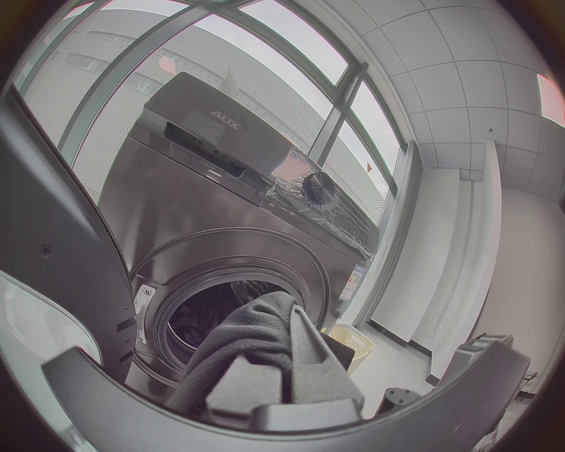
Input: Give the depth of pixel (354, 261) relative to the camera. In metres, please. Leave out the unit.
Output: 0.367
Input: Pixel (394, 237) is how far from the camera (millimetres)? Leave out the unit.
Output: 1663
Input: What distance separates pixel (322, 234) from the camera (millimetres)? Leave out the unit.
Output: 290
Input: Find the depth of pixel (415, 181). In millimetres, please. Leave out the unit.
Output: 1851
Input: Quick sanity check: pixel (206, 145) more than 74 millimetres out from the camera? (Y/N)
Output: Y
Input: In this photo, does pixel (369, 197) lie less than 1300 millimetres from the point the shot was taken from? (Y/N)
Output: N
